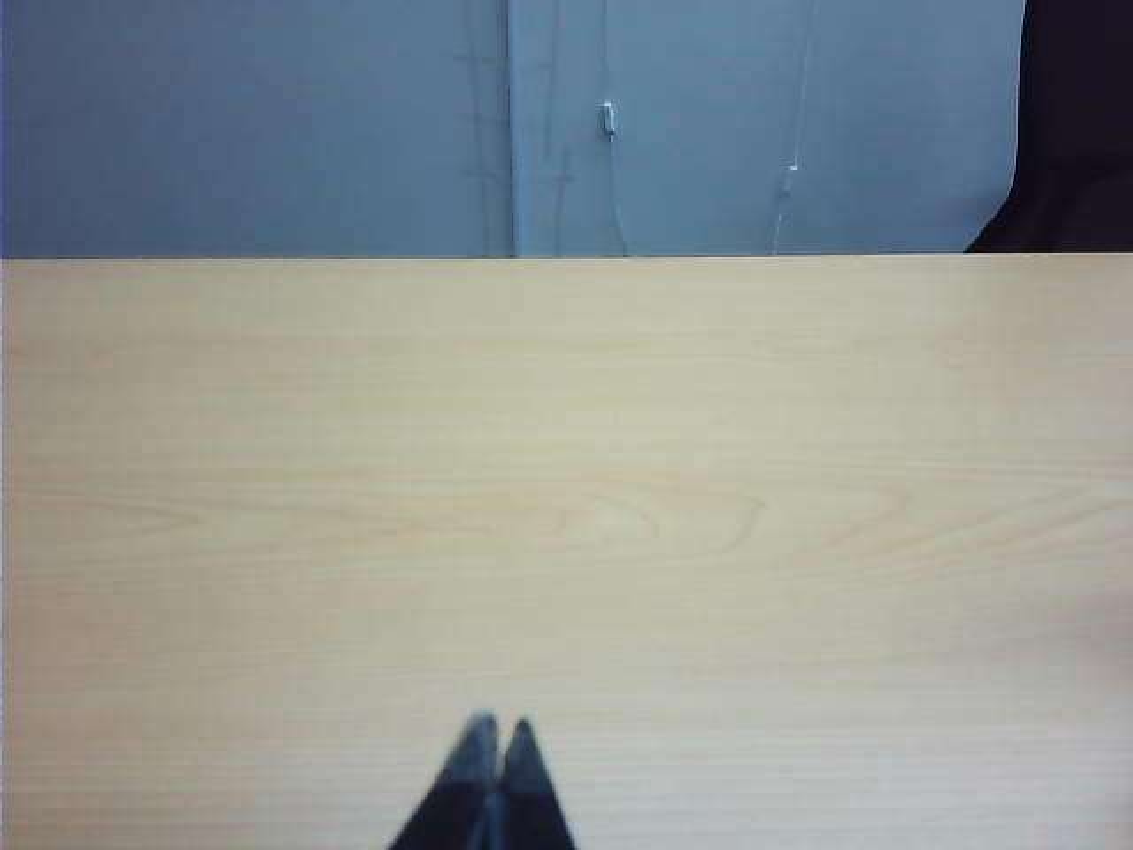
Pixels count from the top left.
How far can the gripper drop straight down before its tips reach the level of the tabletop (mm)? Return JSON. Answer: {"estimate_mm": 151}
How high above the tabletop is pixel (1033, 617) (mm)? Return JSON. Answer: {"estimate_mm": 0}
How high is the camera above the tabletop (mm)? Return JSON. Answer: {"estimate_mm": 231}
